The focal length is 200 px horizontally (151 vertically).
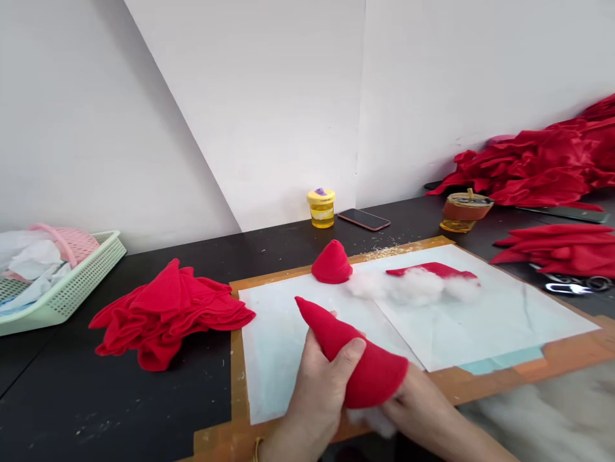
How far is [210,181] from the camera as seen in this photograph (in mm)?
537

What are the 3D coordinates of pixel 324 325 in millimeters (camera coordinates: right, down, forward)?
(22, 164, 268)

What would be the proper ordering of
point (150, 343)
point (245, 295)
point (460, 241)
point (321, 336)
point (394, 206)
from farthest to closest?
point (394, 206) > point (460, 241) > point (245, 295) > point (150, 343) > point (321, 336)

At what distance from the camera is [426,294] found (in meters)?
0.380

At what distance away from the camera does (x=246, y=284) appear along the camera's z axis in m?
0.469

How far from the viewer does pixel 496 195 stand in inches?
26.04

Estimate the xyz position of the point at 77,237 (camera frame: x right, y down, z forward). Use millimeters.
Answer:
(-613, 22, 472)

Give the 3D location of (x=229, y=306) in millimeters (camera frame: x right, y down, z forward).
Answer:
(-149, 188, 367)

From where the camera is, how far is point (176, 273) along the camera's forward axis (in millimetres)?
365

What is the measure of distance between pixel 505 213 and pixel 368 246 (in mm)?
456

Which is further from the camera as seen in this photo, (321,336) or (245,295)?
(245,295)

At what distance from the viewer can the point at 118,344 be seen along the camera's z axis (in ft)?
0.895

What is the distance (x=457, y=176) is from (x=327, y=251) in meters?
0.696

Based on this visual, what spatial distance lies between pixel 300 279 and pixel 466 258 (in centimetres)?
37.9

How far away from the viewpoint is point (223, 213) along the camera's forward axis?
2.061 feet

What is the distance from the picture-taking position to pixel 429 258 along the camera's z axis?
1.636ft

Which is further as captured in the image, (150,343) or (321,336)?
(150,343)

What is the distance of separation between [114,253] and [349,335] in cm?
71.4

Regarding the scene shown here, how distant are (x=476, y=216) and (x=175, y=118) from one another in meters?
0.778

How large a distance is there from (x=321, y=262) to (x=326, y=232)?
23.9 centimetres

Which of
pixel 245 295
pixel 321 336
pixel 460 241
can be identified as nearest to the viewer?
pixel 321 336

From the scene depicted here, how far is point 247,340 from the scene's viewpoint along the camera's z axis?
13.61 inches

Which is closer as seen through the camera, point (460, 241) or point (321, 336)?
point (321, 336)
